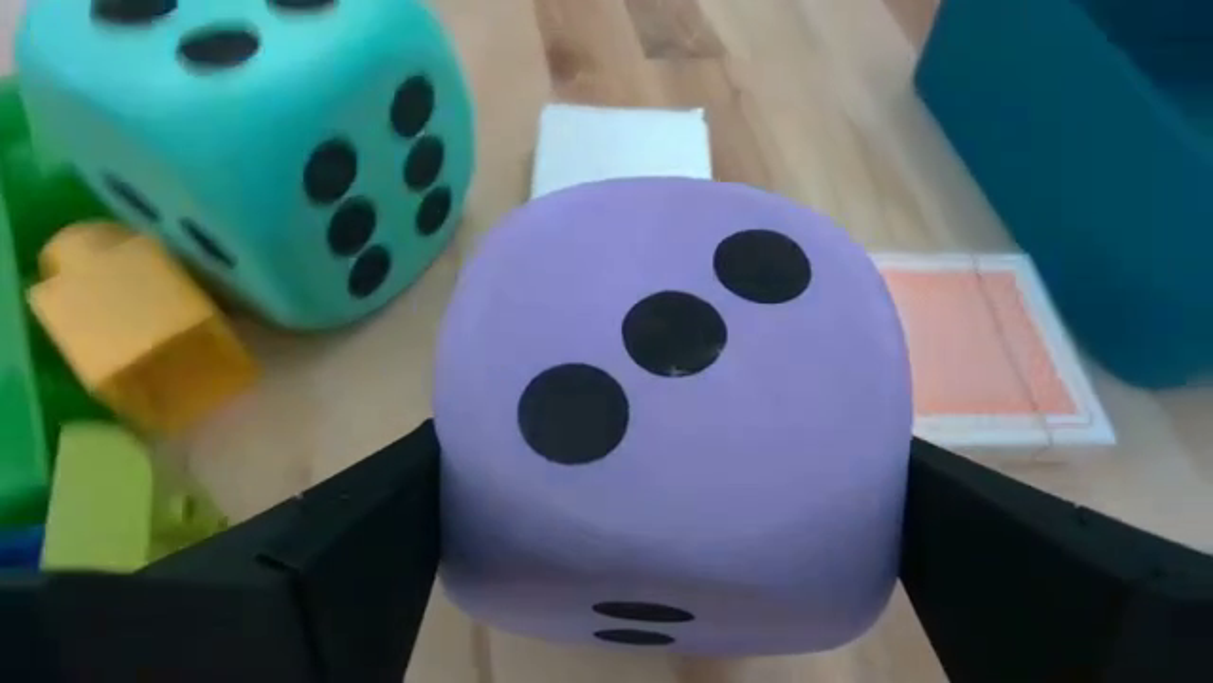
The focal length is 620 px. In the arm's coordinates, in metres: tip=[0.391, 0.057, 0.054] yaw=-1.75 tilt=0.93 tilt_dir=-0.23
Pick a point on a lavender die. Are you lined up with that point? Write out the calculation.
Lavender die: pixel (662, 410)
Going straight down, the gripper lands at: (666, 448)
Offset right in the image ≈ -0.004 m
Offset up in the image ≈ -0.005 m, ignoring height (the point only appears above the landing spot because of the viewpoint)
Image right, in the arm's axes = (cos(yaw), sin(yaw)) = (cos(-1.75), sin(-1.75)) = (-0.178, -0.984)
Image up, in the arm's axes = (-sin(yaw), cos(yaw)) = (0.984, -0.178)
Move = offset right * image right + offset up * image up = -0.004 * (-0.178, -0.984) + (-0.005) * (0.984, -0.178) = (-0.004, 0.005) m
Goal = tip + move = (0.391, 0.057) + (-0.004, 0.005) = (0.387, 0.062) m
Length of the move = sqrt((-0.004)^2 + 0.005^2) = 0.006 m
Lined up (within 0.02 m)? 0.006 < 0.02, so yes
